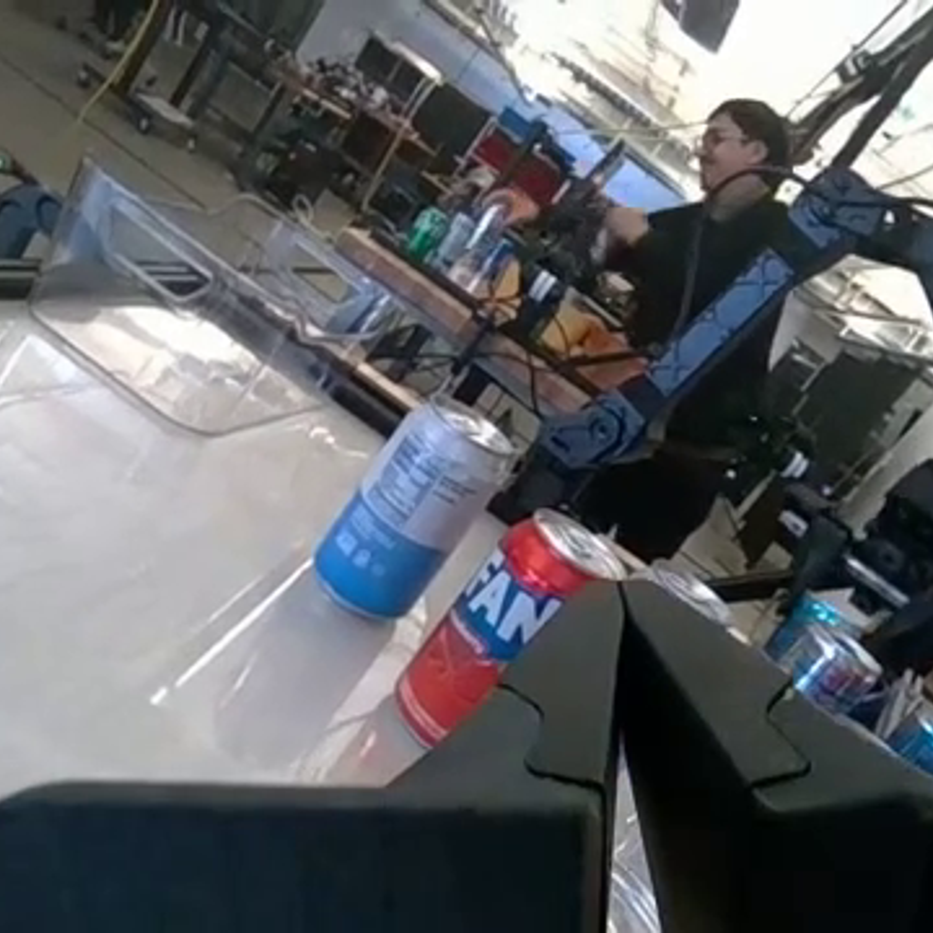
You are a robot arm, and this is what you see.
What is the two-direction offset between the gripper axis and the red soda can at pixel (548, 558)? left: 0.012 metres / down: 0.110 metres
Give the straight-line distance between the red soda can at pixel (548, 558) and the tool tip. about 0.272 metres
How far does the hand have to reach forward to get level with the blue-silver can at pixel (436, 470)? about 0.328 metres
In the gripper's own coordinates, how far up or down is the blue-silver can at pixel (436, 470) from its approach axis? down: 0.097 metres
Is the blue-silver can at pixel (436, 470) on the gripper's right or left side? left
